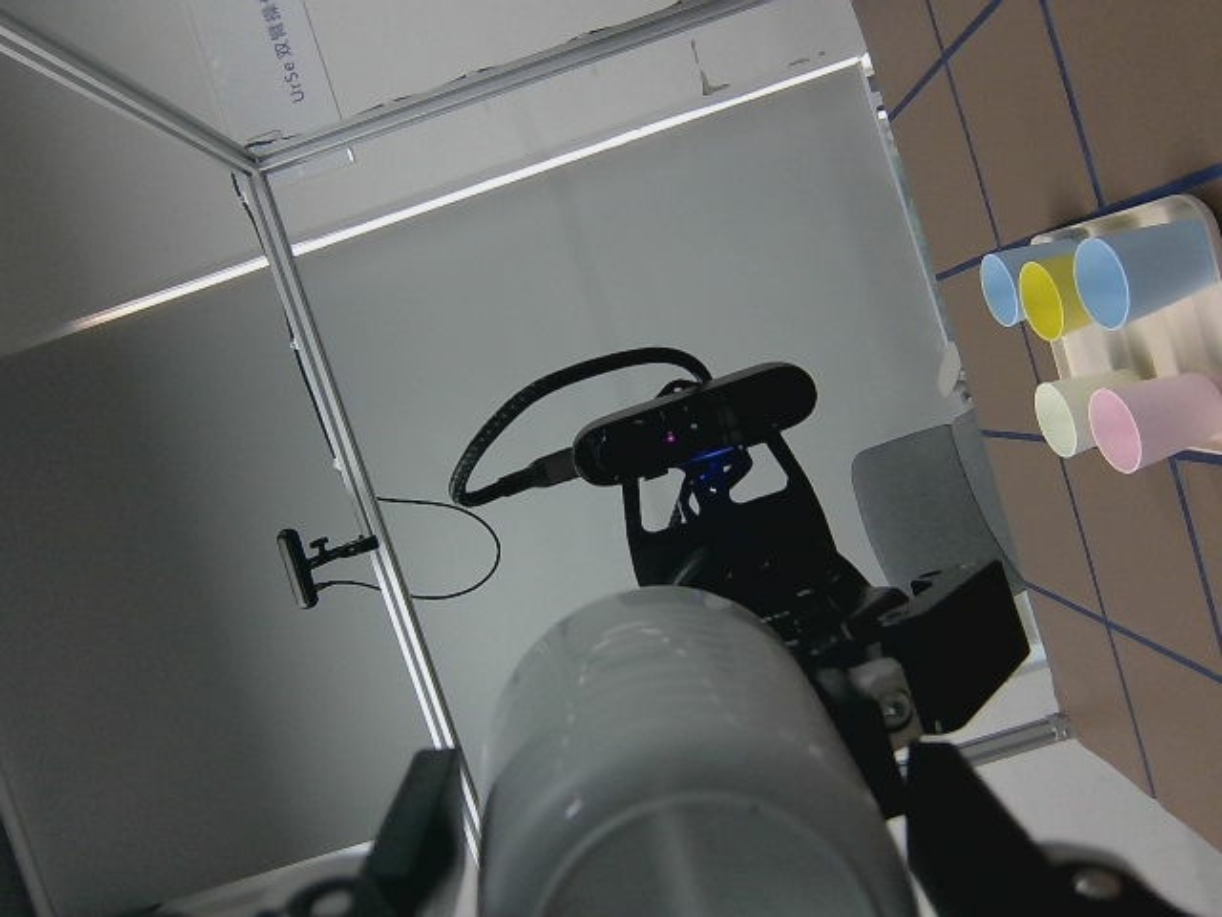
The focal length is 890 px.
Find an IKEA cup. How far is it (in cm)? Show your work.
Position in the image: (1142, 421)
Edge pixels: (1150, 381), (1164, 456)
Apparent size = sqrt((1164 - 1150)**2 + (456 - 381)**2) = 76 px
Real size ~ 6.4 cm
Depth = focal length * real size / apparent size = 890 * 6.4 / 76 = 74.9 cm
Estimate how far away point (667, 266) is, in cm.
247.7
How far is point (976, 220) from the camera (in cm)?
110.1
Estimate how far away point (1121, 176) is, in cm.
78.6
